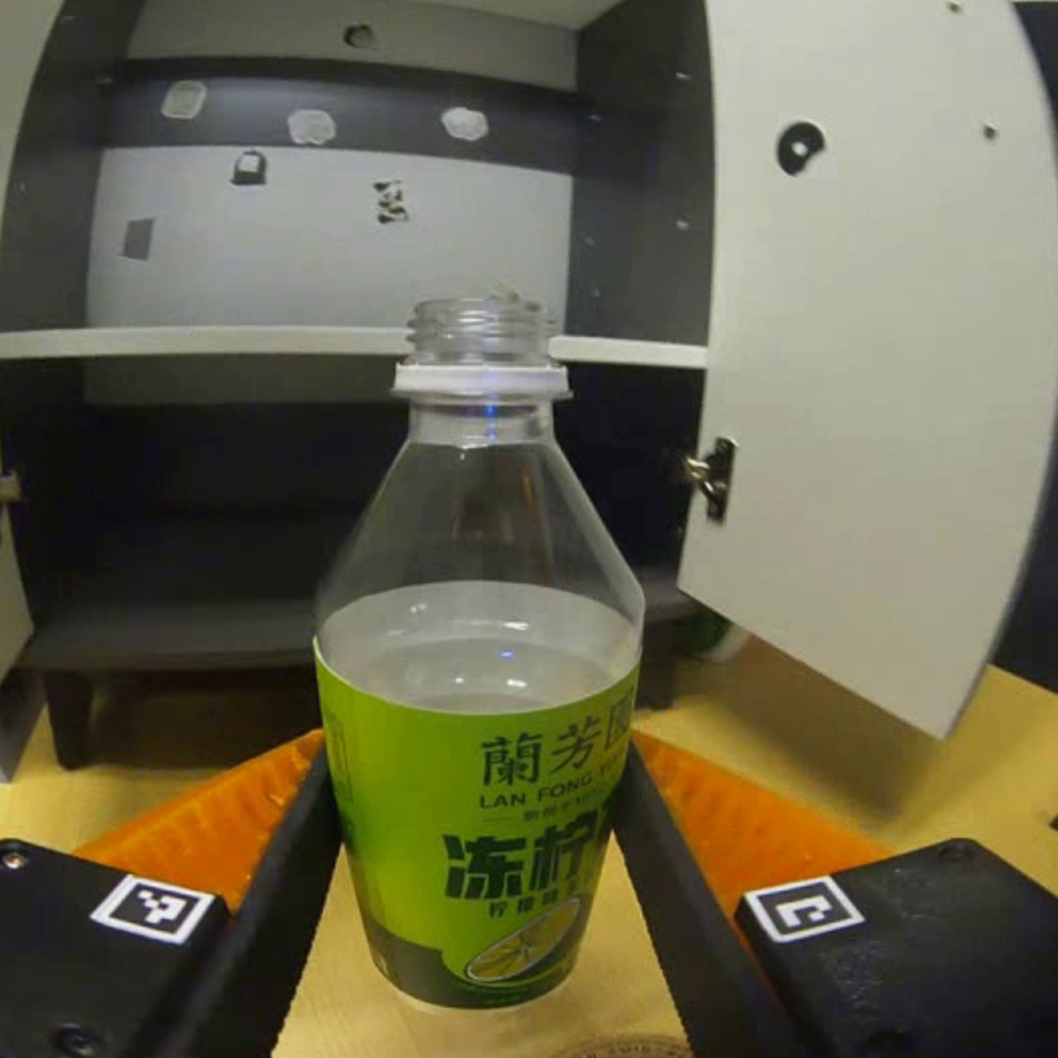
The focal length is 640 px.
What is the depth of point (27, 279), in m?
0.35
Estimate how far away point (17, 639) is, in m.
0.28
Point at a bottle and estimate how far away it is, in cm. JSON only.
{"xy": [477, 610], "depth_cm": 9.8}
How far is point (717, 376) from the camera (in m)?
0.42
